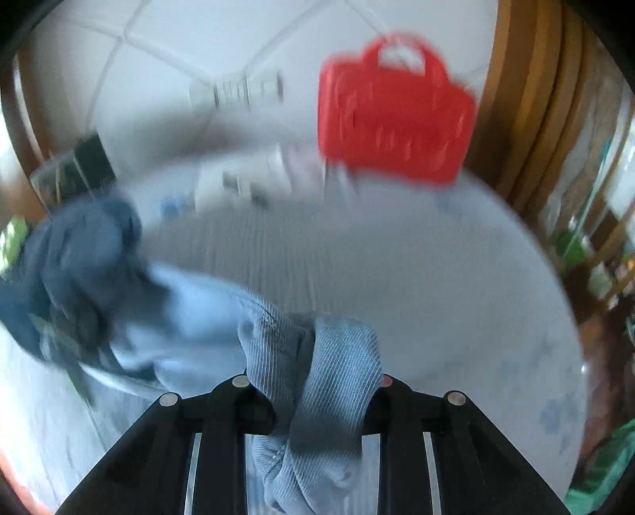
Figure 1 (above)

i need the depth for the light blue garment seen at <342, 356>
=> 3.4 inches from the camera.
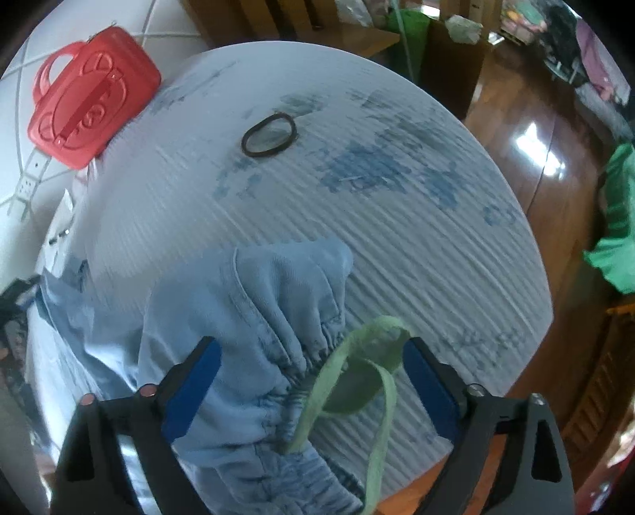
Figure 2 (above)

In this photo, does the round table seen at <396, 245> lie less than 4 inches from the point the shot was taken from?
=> No.
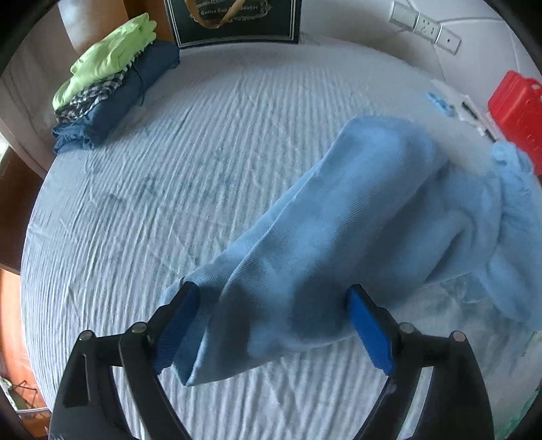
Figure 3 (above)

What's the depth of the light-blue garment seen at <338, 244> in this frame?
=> 4.6 inches or so.
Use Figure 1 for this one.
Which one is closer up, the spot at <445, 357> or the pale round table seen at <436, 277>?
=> The spot at <445, 357> is closer.
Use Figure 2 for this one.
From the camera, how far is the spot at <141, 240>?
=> Approximately 9.6 inches.
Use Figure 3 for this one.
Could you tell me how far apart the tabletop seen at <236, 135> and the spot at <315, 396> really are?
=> Estimated: 9.0 inches.
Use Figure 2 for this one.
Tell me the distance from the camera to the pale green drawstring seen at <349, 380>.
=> Estimated at 6.5 inches.
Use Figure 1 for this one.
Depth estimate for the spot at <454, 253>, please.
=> Depth: 13.3 inches.
